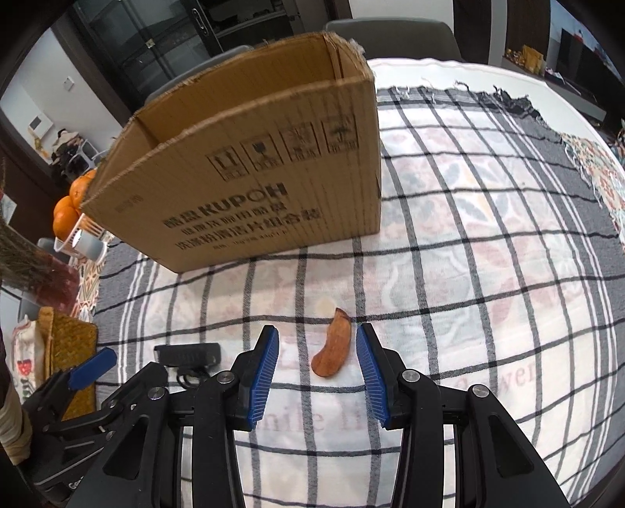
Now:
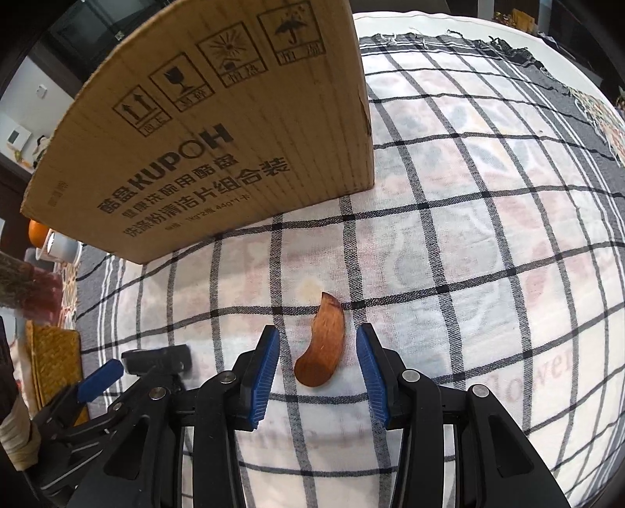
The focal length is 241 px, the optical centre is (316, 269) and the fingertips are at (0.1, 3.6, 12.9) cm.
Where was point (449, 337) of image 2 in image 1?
[428, 347]
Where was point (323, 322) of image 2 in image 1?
[336, 328]
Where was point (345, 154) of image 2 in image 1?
[361, 210]
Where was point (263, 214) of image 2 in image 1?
[293, 246]
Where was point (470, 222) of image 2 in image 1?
[450, 262]
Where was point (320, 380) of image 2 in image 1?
[330, 373]
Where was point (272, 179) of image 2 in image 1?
[307, 222]
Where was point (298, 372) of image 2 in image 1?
[314, 366]
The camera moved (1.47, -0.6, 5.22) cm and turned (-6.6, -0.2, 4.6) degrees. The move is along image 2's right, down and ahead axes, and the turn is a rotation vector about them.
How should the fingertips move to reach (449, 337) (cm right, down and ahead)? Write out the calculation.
Match in image 1: (428, 347)
Lens distortion: large, but it mostly cancels out here
With the camera's turn undone = (428, 347) rotated by (6.6, 0.2, -4.6) degrees = (431, 309)
Parallax in y = 309 - 337 = -28 px
Pixels from centre = 309 - 269 = 40 px
Depth = (focal length * move down - pixels from centre * move ahead) / parallax = (241 * (-0.6) - 40 * 5.22) / (-28) = (-144.6 - 208.8) / (-28) = -353.4 / (-28) = 12.6 cm
Right of the camera ≈ 8.1 cm
Down from the camera ≈ 4.2 cm
From the fingertips = (right, down, depth) - fingertips = (8.1, 4.2, 12.6) - (0.1, 3.6, 12.9) = (8.0, 0.6, -0.3) cm
Would the fingertips close on that exact spot? no
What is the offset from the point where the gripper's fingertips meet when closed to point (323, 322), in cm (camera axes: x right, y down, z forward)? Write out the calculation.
Match in image 1: (336, 328)
Lens distortion: small
With the camera's turn undone = (336, 328) rotated by (6.6, 0.2, -4.6) degrees = (340, 298)
Parallax in y = 298 - 322 = -24 px
Pixels from centre = 298 - 269 = 29 px
Depth = (focal length * move down - pixels from centre * move ahead) / parallax = (241 * (-0.6) - 29 * 5.22) / (-24) = (-144.6 - 151.38) / (-24) = -295.98 / (-24) = 12.3 cm
Right of the camera = (x - centre x) * depth / focal length = (323 - 316) * 12.3 / 241 = 0.4 cm
Down from the camera = (y - centre y) * depth / focal length = (322 - 269) * 12.3 / 241 = 2.7 cm
From the fingertips = (right, down, depth) - fingertips = (0.4, 2.7, 12.3) - (0.1, 3.6, 12.9) = (0.3, -0.9, -0.6) cm
Would the fingertips close on that exact spot? maybe
